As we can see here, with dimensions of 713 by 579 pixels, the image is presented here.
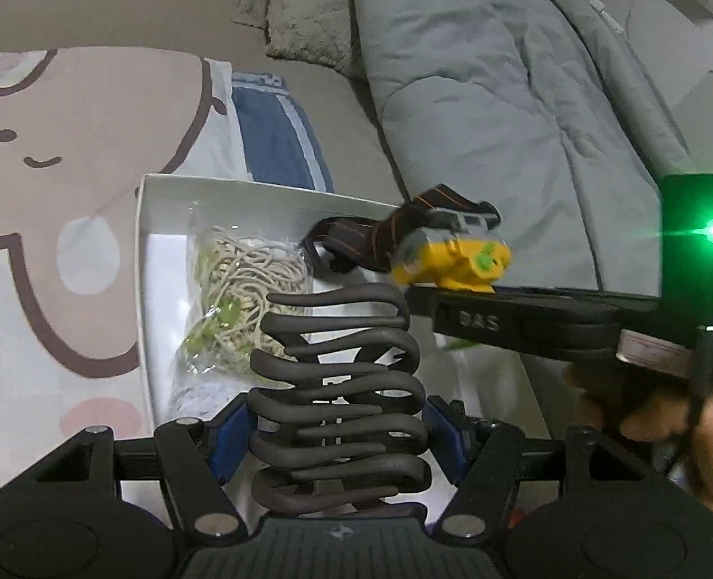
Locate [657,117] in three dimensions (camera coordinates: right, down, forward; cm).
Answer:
(43.9, -25.3, 44.9)

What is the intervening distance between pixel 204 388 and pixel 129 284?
9.9cm

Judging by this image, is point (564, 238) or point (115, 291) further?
point (564, 238)

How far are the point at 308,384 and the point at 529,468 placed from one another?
7.2 centimetres

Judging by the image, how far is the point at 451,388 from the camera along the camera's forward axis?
0.286m

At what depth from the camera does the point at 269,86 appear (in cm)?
41.6

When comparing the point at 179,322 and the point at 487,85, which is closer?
the point at 179,322

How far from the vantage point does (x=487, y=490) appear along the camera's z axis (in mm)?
70

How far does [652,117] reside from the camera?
1.473 feet

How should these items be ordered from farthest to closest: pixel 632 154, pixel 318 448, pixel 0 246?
pixel 632 154 → pixel 0 246 → pixel 318 448

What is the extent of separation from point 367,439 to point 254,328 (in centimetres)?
11.2

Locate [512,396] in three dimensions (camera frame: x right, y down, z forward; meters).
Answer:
(0.120, 0.081, 0.297)

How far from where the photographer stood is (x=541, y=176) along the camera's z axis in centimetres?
36.9

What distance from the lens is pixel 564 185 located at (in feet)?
1.196

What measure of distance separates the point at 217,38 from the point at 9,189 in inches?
14.68

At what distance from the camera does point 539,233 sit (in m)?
0.338

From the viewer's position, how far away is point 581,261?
32.2 cm

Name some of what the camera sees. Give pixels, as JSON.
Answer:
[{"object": "white rectangular cardboard box", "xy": [143, 289]}]
